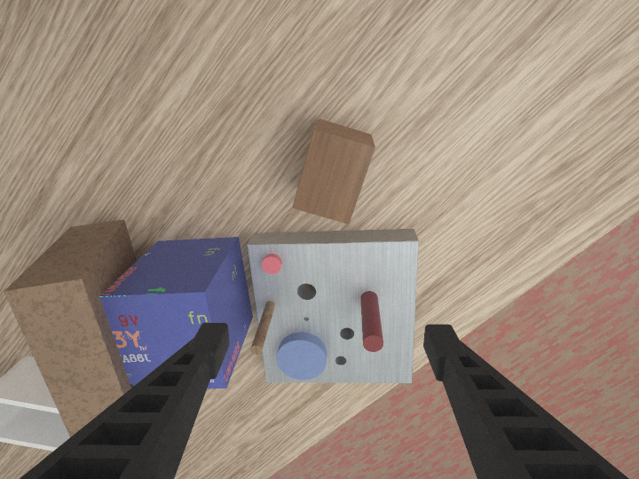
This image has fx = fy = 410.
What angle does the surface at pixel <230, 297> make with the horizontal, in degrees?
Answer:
90°.
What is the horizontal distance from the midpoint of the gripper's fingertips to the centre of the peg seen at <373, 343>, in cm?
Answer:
11.8 cm.
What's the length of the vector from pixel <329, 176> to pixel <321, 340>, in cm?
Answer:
16.8 cm.
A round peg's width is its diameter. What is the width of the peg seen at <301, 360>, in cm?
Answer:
4.7 cm.
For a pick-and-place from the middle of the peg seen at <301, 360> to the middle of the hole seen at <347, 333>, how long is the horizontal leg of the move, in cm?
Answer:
4.8 cm.
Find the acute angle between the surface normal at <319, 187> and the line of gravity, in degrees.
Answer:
0°.
